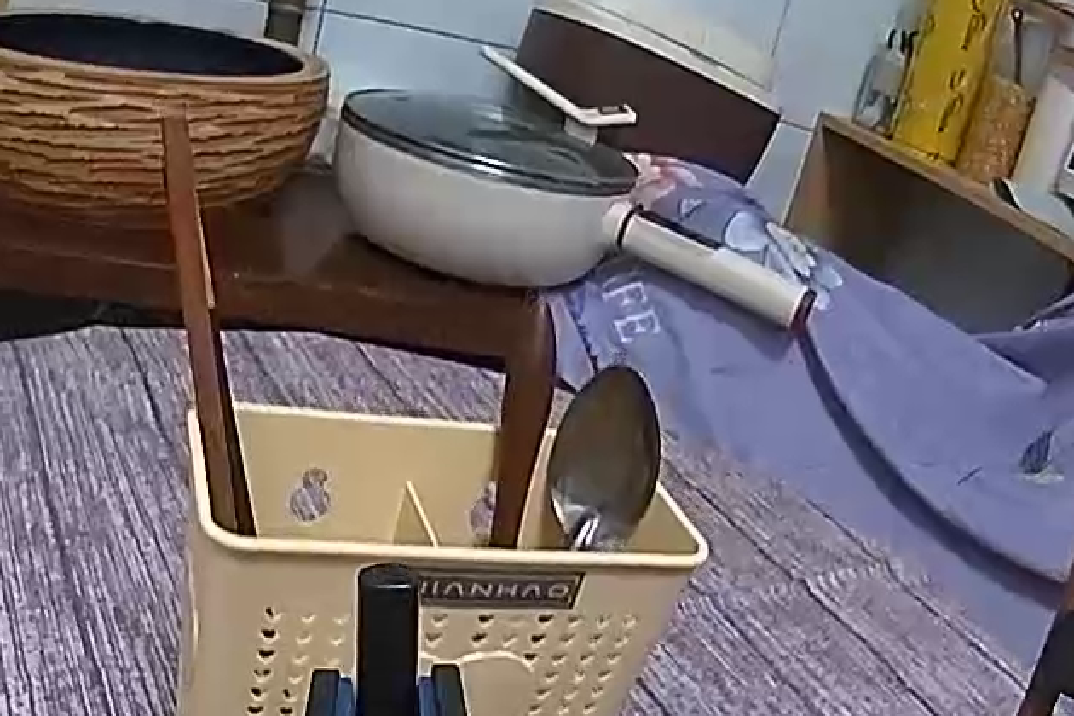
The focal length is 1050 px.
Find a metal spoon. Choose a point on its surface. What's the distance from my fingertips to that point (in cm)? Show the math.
Where the fingertips would meet: pixel (389, 701), depth: about 13.1 cm
Metal spoon: pixel (607, 459), depth: about 32.3 cm
Ahead = object depth - fingertip depth = 32.3 - 13.1 = 19.2 cm
Right of the fingertips: about 6.8 cm
Down from the fingertips: about -2.5 cm
Straight-line distance = sqrt(ahead^2 + right^2 + down^2) = sqrt(19.2^2 + 6.8^2 + (-2.5)^2) = 20.5 cm
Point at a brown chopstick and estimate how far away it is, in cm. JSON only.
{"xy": [207, 357], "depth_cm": 28.3}
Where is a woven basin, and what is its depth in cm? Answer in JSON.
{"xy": [130, 109], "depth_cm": 79.5}
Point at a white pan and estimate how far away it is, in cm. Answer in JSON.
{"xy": [479, 186], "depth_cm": 85.1}
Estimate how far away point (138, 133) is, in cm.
80.8
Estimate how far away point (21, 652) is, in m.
0.408
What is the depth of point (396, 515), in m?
0.335
